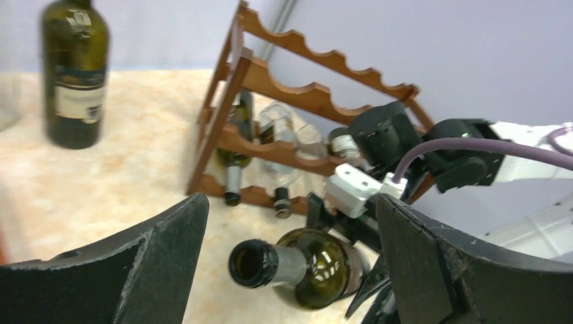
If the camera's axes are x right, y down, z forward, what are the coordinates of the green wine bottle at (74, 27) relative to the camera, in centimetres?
(-25.7, -16.0, 34.3)
